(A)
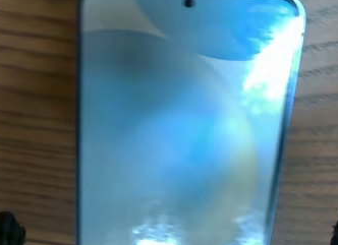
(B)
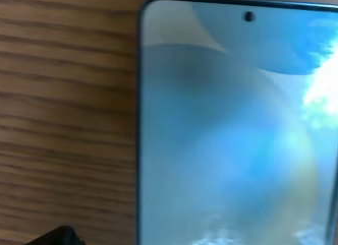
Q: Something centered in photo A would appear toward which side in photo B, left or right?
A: right
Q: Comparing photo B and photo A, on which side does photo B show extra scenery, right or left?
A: left
